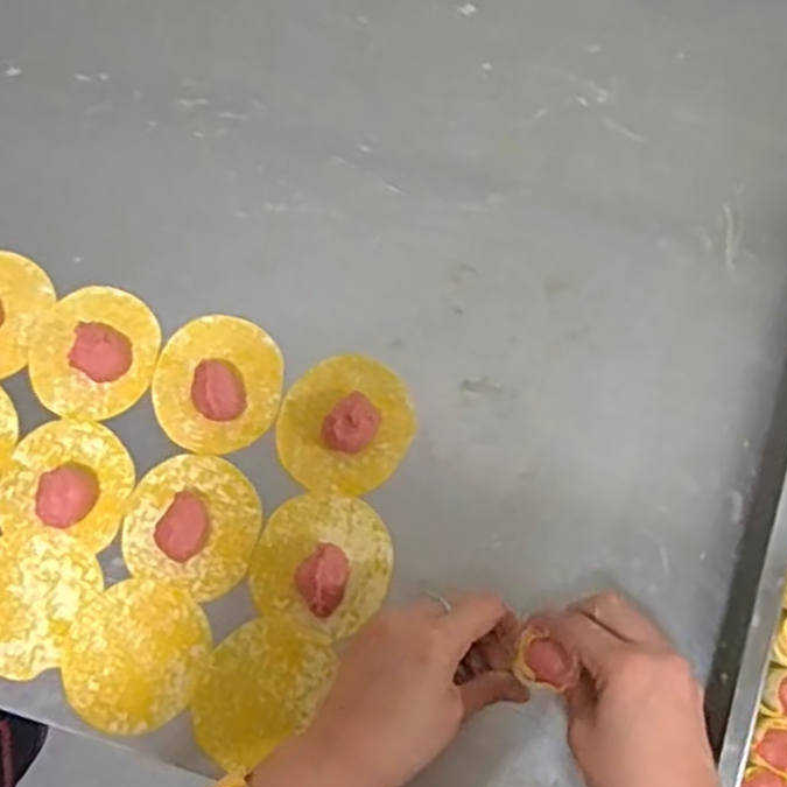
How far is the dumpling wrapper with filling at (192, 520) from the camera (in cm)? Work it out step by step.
Edge pixels: (218, 457), (175, 587)
Real size ≈ 8.0 cm
Apparent size = √((218 − 175)² + (587 − 457)²) = 137 px
Focal length ≈ 870 px
Depth = focal length × real size / apparent size = 870 × 8.0 / 137 = 50.8 cm
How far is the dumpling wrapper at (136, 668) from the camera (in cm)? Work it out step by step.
Edge pixels: (135, 578), (135, 736)
Real size ≈ 9.1 cm
Apparent size = 736 − 578 = 158 px
Depth = focal length × real size / apparent size = 870 × 9.1 / 158 = 50.1 cm
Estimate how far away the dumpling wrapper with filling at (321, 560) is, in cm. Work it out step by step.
Edge pixels: (336, 496), (336, 643)
Real size ≈ 8.4 cm
Apparent size = 643 − 496 = 147 px
Depth = focal length × real size / apparent size = 870 × 8.4 / 147 = 49.7 cm
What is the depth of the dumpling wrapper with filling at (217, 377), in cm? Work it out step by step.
Edge pixels: (217, 315), (217, 456)
Real size ≈ 8.6 cm
Apparent size = 456 − 315 = 141 px
Depth = focal length × real size / apparent size = 870 × 8.6 / 141 = 53.1 cm
